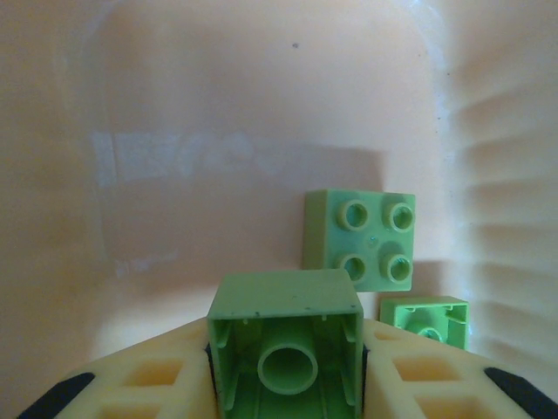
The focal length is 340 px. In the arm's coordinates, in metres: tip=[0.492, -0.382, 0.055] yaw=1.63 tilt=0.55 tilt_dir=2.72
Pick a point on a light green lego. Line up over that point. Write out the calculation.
Light green lego: pixel (286, 340)
Going straight down, the gripper lands at: (288, 334)
Offset right in the image ≈ -0.006 m
Offset up in the image ≈ 0.006 m
Image right, in the arm's axes = (cos(yaw), sin(yaw)) = (cos(1.63), sin(1.63)) = (-0.059, 0.998)
Image up, in the arm's axes = (-sin(yaw), cos(yaw)) = (-0.998, -0.059)
Move = offset right · image right + offset up · image up = -0.006 · (-0.059, 0.998) + 0.006 · (-0.998, -0.059) = (-0.006, -0.006) m
Goal = tip + move = (0.492, -0.382) + (-0.006, -0.006) = (0.486, -0.388) m
Distance to move = √((-0.006)² + (-0.006)²) = 0.008 m
Lined up to begin with (within 0.02 m)? 0.008 < 0.02, so yes
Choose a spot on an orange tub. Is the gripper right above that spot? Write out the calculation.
Orange tub: pixel (218, 130)
Going straight down, the gripper lands at: (288, 334)
Offset right in the image ≈ -0.016 m
Offset up in the image ≈ 0.061 m
Image right, in the arm's axes = (cos(yaw), sin(yaw)) = (cos(1.63), sin(1.63)) = (-0.059, 0.998)
Image up, in the arm's axes = (-sin(yaw), cos(yaw)) = (-0.998, -0.059)
Move = offset right · image right + offset up · image up = -0.016 · (-0.059, 0.998) + 0.061 · (-0.998, -0.059) = (-0.060, -0.020) m
Goal = tip + move = (0.492, -0.382) + (-0.060, -0.020) = (0.432, -0.402) m
Distance to move = √((-0.060)² + (-0.020)²) = 0.063 m
Lined up (within 0.02 m)? 0.063 ≥ 0.02, so no
